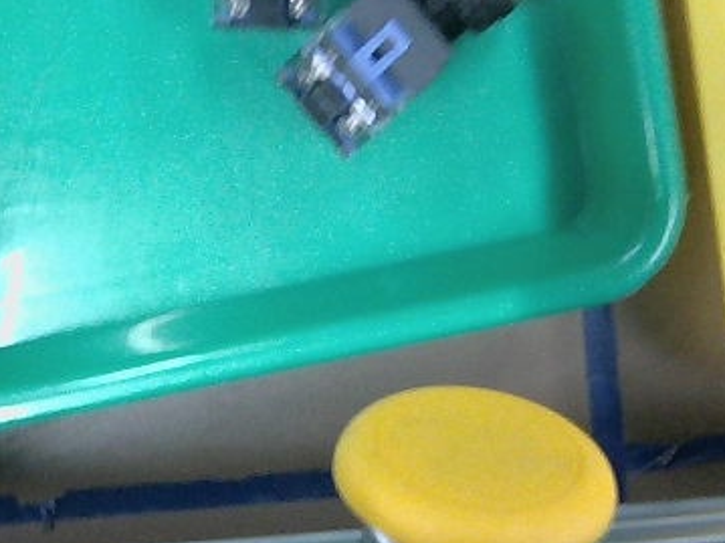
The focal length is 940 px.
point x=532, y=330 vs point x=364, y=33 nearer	point x=364, y=33
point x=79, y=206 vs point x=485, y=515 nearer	point x=485, y=515
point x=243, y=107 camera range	0.282 m
